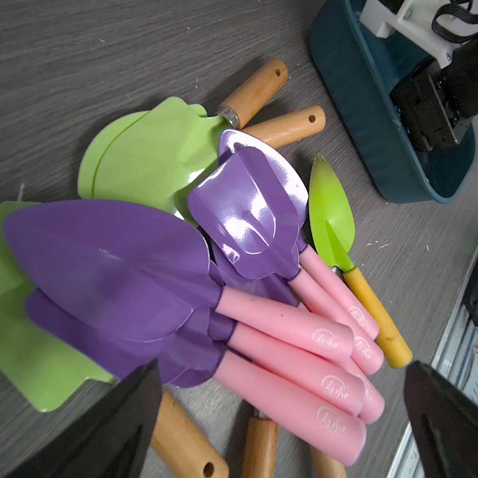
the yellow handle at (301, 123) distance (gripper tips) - 186 millimetres
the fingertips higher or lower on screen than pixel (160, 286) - lower
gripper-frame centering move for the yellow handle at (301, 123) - 20 millimetres to the right / 61 millimetres up
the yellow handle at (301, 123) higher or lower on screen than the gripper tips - higher
